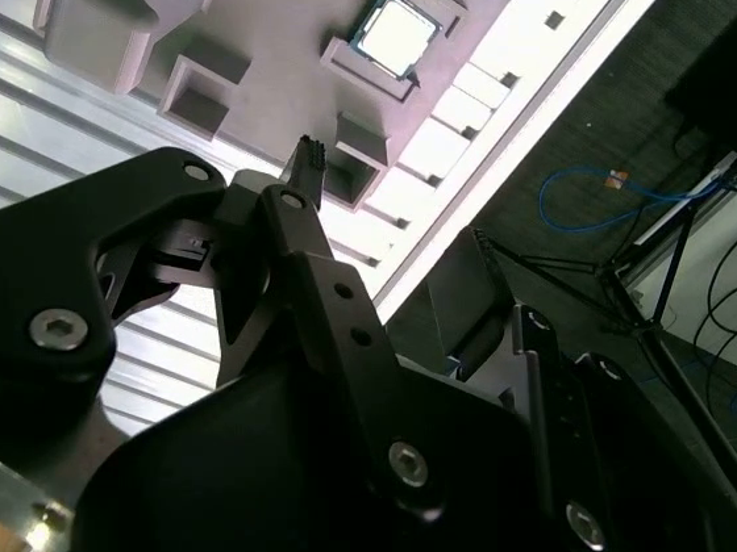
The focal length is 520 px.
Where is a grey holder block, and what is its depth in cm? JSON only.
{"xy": [190, 78], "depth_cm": 29.9}
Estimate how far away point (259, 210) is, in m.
0.112
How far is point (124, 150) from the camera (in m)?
0.349
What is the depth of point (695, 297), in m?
1.352
